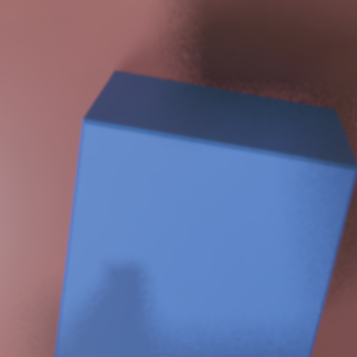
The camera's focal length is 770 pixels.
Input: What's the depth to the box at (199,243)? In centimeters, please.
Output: 17.8cm
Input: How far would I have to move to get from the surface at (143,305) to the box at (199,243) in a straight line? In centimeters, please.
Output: 2.1cm
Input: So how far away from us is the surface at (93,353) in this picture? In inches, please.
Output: 7.5in
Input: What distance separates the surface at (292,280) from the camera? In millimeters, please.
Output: 180mm
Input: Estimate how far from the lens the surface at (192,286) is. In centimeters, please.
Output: 18.2cm
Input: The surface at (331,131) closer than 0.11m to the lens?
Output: no
